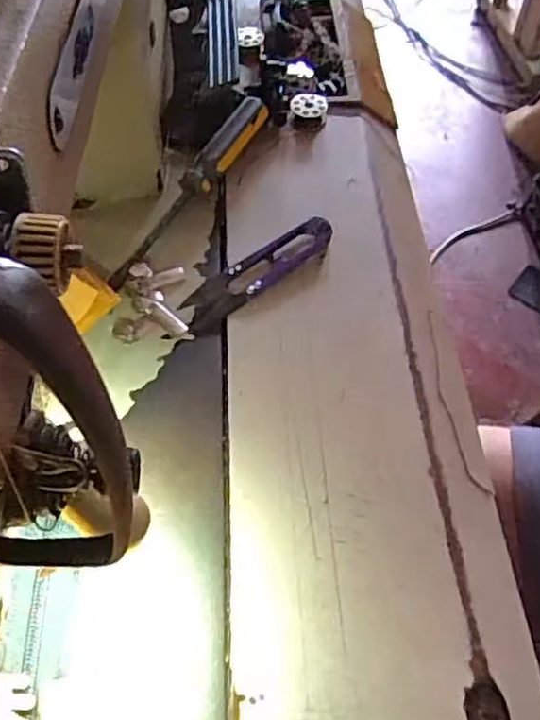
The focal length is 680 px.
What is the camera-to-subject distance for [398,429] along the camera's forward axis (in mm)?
338

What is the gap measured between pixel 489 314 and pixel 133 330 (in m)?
1.11

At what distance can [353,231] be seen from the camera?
0.40m

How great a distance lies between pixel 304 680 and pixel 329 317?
0.17 meters

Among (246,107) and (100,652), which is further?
(246,107)

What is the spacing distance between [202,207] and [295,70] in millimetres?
159

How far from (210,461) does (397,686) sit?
0.11 m

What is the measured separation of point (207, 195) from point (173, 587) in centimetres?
22.2

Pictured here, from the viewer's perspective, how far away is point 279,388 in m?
0.34

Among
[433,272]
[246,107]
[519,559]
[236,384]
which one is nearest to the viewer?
[236,384]

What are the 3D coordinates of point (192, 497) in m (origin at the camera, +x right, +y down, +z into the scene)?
(-0.036, 0.058, 0.309)

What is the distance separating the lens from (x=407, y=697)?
277 millimetres

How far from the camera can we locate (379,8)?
6.550 ft

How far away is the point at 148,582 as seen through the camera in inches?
11.42

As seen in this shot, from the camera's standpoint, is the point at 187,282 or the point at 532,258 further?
the point at 532,258

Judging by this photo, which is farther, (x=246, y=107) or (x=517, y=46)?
(x=517, y=46)

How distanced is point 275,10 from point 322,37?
43mm

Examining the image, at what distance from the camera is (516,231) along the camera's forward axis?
58.82 inches

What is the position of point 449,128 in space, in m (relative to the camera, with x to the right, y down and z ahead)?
(0.446, -0.590, 1.709)

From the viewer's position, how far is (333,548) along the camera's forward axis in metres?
0.30

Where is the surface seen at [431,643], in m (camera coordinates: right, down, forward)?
(0.059, 0.105, 0.288)

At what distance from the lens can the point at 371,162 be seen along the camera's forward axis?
44.6cm

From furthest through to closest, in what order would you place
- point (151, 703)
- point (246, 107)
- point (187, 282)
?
point (246, 107), point (187, 282), point (151, 703)
